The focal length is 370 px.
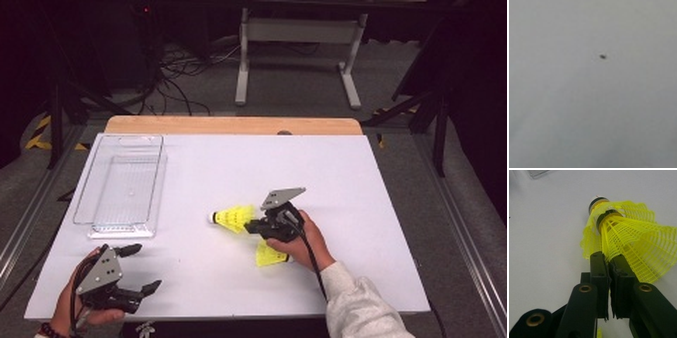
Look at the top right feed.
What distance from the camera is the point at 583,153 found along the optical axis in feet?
0.467

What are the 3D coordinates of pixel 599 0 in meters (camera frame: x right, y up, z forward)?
(0.003, 0.044, 0.195)

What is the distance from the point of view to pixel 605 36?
179mm

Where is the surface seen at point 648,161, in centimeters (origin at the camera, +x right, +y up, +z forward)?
(2.0, -2.9, 13.9)

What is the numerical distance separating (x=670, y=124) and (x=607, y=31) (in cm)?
5.8

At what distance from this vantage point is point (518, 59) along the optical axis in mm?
174

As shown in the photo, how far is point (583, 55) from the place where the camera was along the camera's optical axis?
6.79 inches

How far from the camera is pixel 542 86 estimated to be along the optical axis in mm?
163

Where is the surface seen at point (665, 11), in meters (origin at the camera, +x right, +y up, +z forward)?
(0.036, 0.036, 0.186)

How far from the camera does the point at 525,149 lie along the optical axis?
0.145 m

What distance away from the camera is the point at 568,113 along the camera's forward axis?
154mm

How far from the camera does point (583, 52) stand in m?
0.174

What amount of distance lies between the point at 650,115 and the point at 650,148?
1.4 centimetres

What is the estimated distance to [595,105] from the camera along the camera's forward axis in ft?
0.509

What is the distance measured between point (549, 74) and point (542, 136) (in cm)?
3.2
